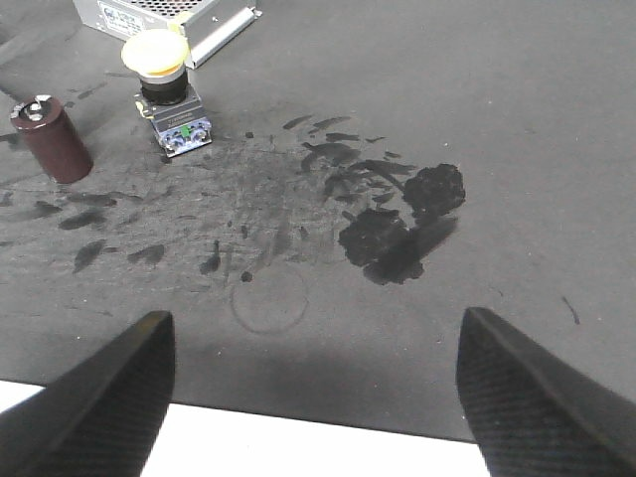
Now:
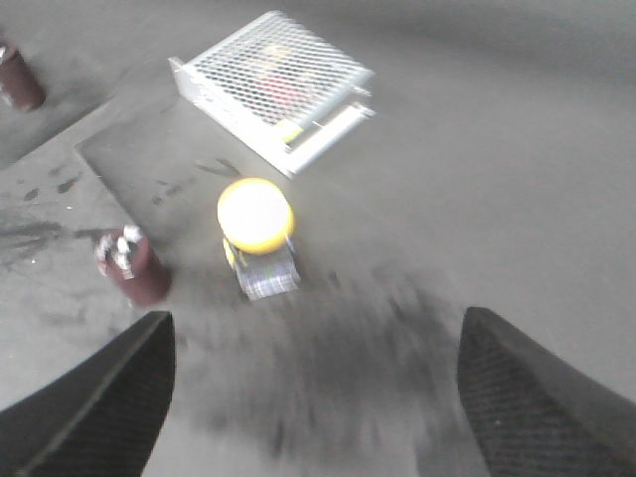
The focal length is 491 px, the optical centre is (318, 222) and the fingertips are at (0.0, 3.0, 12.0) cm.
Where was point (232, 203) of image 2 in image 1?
[135, 46]
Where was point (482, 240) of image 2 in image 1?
[375, 87]
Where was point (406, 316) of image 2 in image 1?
[320, 152]
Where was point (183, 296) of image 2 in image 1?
[106, 169]
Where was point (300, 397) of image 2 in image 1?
[233, 224]
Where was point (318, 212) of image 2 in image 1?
[227, 91]
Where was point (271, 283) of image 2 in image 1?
[188, 141]
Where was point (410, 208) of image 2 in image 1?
[310, 74]
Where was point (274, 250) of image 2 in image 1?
[180, 85]
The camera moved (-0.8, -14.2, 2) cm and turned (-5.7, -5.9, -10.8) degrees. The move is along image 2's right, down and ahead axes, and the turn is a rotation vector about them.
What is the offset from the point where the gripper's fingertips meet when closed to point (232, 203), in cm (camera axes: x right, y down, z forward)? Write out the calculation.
Match in image 1: (135, 46)
Lens distortion: small
Corrected for the turn = (135, 46) rotated by (5.7, 5.9, 10.8) degrees = (224, -32)
Parallax in y = -32 - 203 = -235 px
Pixels from centre = -32 - 222 = -254 px
Depth = (focal length * move down - pixels from centre * move ahead) / parallax = (491 * (-14.2) - (-254) * 2) / (-235) = (-6972.2 - (-508)) / (-235) = -6464.2 / (-235) = 27.5 cm
Right of the camera = (x - centre x) * depth / focal length = (232 - 318) * 27.5 / 491 = -4.8 cm
Down from the camera = (y - centre y) * depth / focal length = (203 - 222) * 27.5 / 491 = -1.1 cm
From the fingertips = (right, down, depth) - fingertips = (-4.8, -1.1, 27.5) - (0.0, 3.0, 12.0) = (-4.8, -4.1, 15.5) cm
Between the fingers? no
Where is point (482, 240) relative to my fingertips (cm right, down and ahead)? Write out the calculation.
Match in image 1: (375, 87)
Lens distortion: small
Corrected for the turn = (375, 87) rotated by (5.7, 5.9, 10.8) degrees = (460, 49)
Parallax in y = 49 - 240 = -191 px
Pixels from centre = 49 - 222 = -173 px
Depth = (focal length * move down - pixels from centre * move ahead) / parallax = (491 * (-14.2) - (-173) * 2) / (-191) = (-6972.2 - (-346)) / (-191) = -6626.2 / (-191) = 34.7 cm
Right of the camera = (x - centre x) * depth / focal length = (482 - 318) * 34.7 / 491 = 11.6 cm
Down from the camera = (y - centre y) * depth / focal length = (240 - 222) * 34.7 / 491 = 1.3 cm
From the fingertips = (right, down, depth) - fingertips = (11.6, 1.3, 34.7) - (0.0, 3.0, 12.0) = (11.6, -1.7, 22.7) cm
Between the fingers? no
